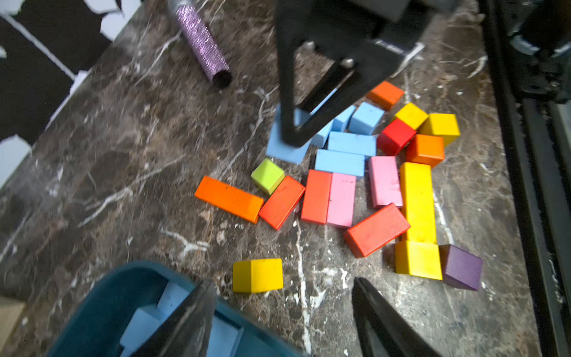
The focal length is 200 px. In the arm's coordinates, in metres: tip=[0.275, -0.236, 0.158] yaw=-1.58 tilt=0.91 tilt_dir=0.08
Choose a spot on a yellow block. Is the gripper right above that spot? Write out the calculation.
Yellow block: pixel (256, 275)
Going straight down, the gripper lands at: (296, 278)
Gap right in the picture ~ -0.040 m
Gap up in the picture ~ 0.004 m
Picture right, in the arm's axes = (cos(yaw), sin(yaw)) = (cos(-1.58), sin(-1.58)) = (-0.009, -1.000)
Picture up, in the arm's axes = (-sin(yaw), cos(yaw)) = (1.000, -0.009)
Move = gap right * picture right + gap up * picture up = -0.040 * (-0.009, -1.000) + 0.004 * (1.000, -0.009) = (0.004, 0.040) m
Goal = tip + move = (0.275, -0.236) + (0.004, 0.040) = (0.279, -0.196) m
Distance to move = sqrt(0.004**2 + 0.040**2) = 0.040 m
Lined up (within 0.02 m)? 0.040 >= 0.02, so no
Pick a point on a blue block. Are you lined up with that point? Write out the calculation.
Blue block: pixel (332, 161)
Going straight down, the gripper lands at: (296, 278)
Gap right in the picture ~ 0.052 m
Gap up in the picture ~ 0.127 m
Picture right, in the arm's axes = (cos(yaw), sin(yaw)) = (cos(-1.58), sin(-1.58)) = (-0.009, -1.000)
Picture up, in the arm's axes = (-sin(yaw), cos(yaw)) = (1.000, -0.009)
Move = gap right * picture right + gap up * picture up = 0.052 * (-0.009, -1.000) + 0.127 * (1.000, -0.009) = (0.127, -0.053) m
Goal = tip + move = (0.275, -0.236) + (0.127, -0.053) = (0.402, -0.289) m
Distance to move = sqrt(0.127**2 + (-0.053)**2) = 0.138 m
Lined up (within 0.02 m)? 0.138 >= 0.02, so no
